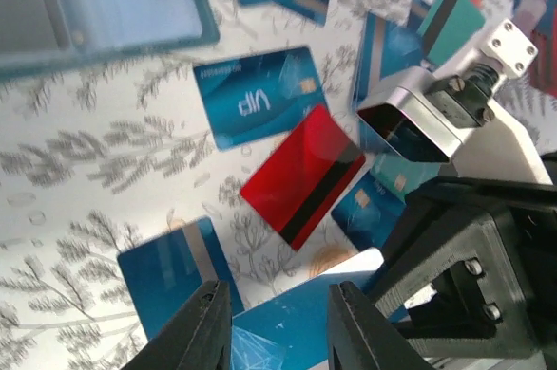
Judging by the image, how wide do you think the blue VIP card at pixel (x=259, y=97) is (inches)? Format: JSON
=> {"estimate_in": 2.1}
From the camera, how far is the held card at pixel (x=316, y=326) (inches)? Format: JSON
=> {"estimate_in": 7.0}
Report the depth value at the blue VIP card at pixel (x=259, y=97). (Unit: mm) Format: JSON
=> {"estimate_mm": 261}
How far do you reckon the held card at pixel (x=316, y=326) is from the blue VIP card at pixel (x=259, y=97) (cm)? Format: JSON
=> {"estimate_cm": 14.1}
